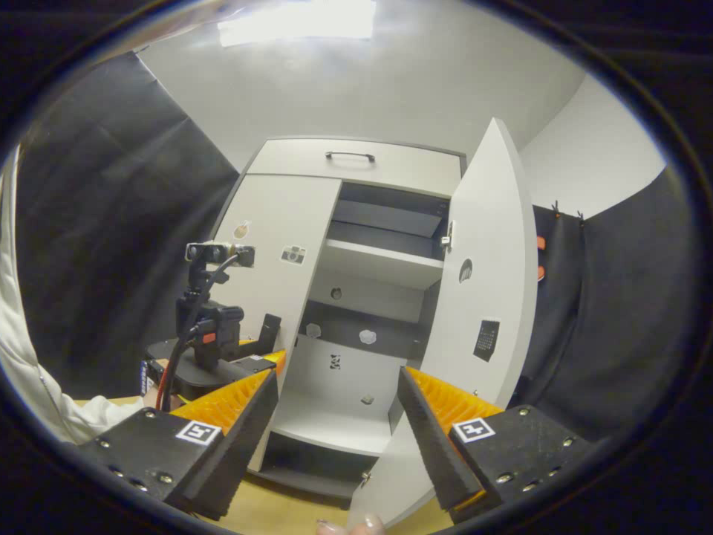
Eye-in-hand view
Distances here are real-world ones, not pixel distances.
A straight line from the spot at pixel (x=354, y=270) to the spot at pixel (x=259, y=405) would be 20.5 inches long.
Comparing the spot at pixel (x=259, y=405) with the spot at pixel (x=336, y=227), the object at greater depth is the spot at pixel (x=336, y=227).
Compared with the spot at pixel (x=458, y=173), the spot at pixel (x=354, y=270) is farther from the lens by 6.1 inches.
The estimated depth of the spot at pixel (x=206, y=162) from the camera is 35.2 inches.
